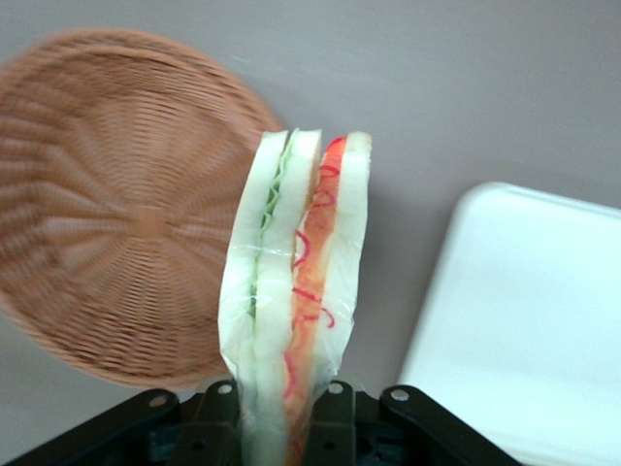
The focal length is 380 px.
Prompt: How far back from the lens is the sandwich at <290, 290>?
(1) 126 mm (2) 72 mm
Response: 1

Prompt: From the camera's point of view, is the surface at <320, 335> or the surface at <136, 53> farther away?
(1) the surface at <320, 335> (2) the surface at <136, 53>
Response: 2

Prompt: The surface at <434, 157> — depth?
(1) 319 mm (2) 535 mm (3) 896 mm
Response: 1

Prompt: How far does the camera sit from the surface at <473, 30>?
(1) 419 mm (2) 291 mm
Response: 2

